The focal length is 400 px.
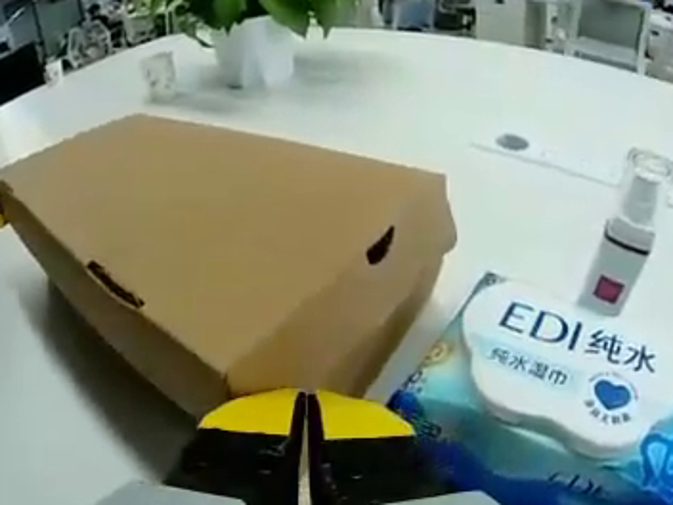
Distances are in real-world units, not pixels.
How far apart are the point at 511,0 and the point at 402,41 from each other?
7.393 feet

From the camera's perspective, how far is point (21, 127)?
2.347ft

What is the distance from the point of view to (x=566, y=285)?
0.830 ft

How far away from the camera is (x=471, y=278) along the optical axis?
0.888 feet

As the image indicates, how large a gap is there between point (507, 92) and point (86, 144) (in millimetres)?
576

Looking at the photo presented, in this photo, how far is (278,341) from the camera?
116 mm

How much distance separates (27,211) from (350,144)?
34.4cm

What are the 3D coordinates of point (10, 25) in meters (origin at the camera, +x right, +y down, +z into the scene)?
(-4.910, -3.272, 3.869)

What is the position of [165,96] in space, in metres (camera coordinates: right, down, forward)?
(-0.323, -0.290, 0.674)

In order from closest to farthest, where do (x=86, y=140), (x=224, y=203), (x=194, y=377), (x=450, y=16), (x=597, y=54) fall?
(x=194, y=377), (x=224, y=203), (x=86, y=140), (x=597, y=54), (x=450, y=16)

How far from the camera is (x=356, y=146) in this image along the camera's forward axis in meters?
0.440

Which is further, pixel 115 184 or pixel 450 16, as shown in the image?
pixel 450 16

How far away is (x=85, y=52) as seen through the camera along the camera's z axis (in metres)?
4.177

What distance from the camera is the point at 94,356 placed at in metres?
0.232

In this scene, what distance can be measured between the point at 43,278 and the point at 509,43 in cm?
318.6

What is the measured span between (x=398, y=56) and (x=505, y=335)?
2.483ft

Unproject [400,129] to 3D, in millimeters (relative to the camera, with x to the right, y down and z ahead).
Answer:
(79, -147, 469)

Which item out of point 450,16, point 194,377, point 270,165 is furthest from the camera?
point 450,16

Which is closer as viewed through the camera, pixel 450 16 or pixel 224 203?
pixel 224 203

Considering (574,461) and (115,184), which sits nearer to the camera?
(574,461)

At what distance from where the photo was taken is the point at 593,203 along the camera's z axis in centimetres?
32.1

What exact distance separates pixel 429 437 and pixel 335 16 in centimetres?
66.6

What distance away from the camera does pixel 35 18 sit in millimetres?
4055
